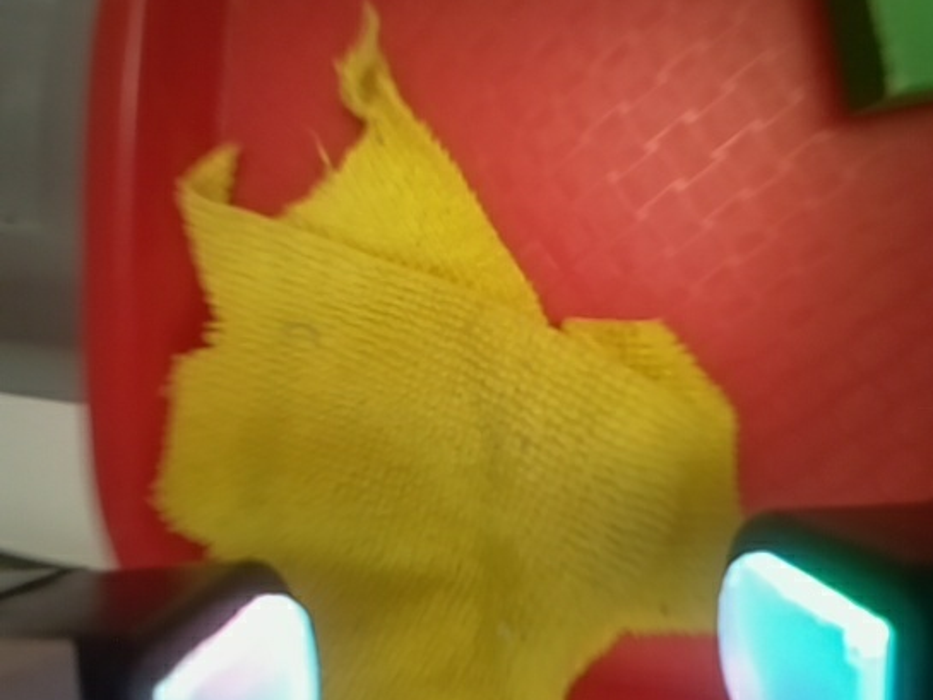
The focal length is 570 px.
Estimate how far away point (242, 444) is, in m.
0.10
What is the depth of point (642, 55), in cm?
8.9
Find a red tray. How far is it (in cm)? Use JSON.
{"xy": [877, 278], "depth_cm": 9.4}
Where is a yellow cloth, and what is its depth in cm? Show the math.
Position in the image: (488, 492)
Opposite edges: (197, 166), (593, 659)
Span in pixels = √((593 - 197)² + (659 - 166)²) = 632 px
Physical span ≈ 11.6 cm
Depth = focal length × physical span / span in pixels = 570 × 11.6 / 632 = 10.5 cm
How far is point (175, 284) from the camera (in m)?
0.10
